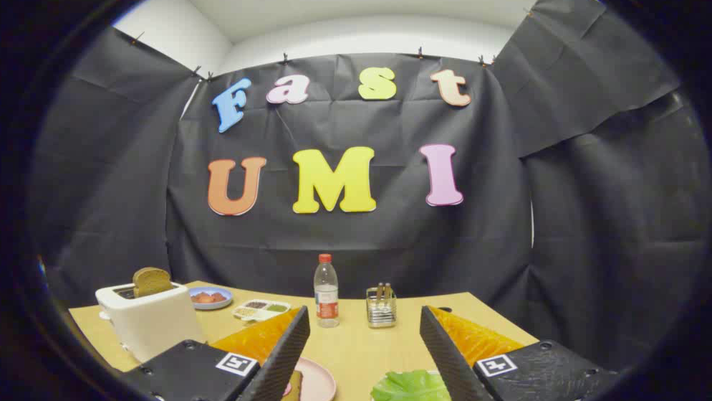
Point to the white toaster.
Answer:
(150,317)

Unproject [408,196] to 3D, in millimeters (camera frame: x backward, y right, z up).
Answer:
(-952, 220, 21)

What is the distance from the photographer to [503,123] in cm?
91.1

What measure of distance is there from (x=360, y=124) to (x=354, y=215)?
1.574 ft

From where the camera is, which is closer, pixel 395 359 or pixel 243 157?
pixel 395 359

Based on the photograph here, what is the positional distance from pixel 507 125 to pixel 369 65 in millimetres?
812

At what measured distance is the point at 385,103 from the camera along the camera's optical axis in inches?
40.30

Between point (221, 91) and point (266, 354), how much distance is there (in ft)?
5.097

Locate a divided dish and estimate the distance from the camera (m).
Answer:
(261, 310), 0.576 m

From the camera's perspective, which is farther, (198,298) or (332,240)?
(332,240)

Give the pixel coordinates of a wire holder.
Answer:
(380, 306)

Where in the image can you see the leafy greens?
(411, 392)

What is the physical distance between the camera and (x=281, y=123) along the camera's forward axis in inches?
40.92

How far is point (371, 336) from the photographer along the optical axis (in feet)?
1.522

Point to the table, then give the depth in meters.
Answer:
(354, 346), 0.417 meters

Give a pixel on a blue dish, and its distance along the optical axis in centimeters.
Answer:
(210, 297), 59.3 centimeters

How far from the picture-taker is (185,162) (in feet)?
3.155

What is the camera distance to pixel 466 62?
3.314 ft

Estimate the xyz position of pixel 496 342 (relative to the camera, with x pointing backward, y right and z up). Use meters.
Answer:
(-0.075, 0.067, -0.080)

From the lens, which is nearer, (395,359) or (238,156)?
(395,359)

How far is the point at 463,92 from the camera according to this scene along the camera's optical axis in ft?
3.223

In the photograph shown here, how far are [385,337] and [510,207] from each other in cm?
82.4

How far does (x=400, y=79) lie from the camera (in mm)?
1034
